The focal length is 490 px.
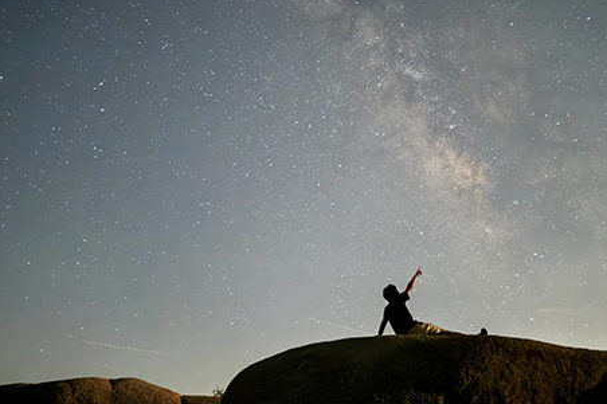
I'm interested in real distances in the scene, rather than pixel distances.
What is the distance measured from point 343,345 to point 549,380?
2.78m

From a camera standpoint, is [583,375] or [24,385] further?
[24,385]

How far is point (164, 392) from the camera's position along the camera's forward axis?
9387 mm

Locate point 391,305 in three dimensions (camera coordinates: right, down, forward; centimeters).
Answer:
(155, 183, 853)

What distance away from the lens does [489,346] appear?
6.42 meters

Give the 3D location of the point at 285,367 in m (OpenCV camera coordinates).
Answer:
(-0.24, 2.32, 6.90)

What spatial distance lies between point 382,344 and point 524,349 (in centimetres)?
192

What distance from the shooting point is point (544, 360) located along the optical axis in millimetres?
6414

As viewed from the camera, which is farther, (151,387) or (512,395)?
(151,387)

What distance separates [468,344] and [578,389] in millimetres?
1541

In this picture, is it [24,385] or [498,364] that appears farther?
[24,385]

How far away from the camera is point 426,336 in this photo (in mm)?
6941

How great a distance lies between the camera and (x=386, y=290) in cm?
866

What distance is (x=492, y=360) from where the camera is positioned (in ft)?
20.6

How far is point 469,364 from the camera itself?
20.5ft

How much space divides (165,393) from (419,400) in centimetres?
531

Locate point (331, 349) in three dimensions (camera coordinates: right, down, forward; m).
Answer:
(0.40, 2.10, 6.94)

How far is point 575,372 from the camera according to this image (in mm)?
6408

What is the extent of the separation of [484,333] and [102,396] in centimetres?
646

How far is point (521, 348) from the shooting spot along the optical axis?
6484 millimetres

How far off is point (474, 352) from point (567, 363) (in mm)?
1346
